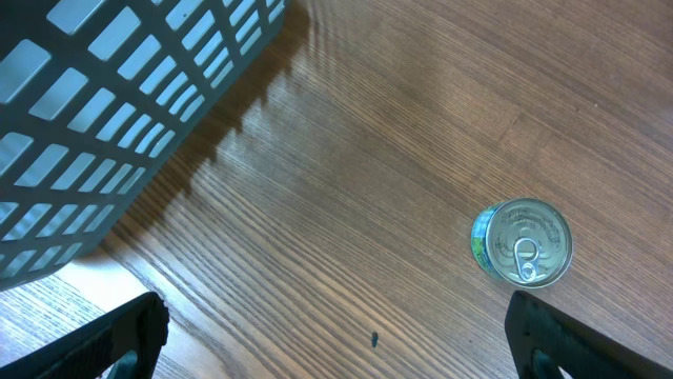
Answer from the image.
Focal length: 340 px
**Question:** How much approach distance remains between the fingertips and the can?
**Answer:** Looks like 16.9cm.

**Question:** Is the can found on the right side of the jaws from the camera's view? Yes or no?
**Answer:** yes

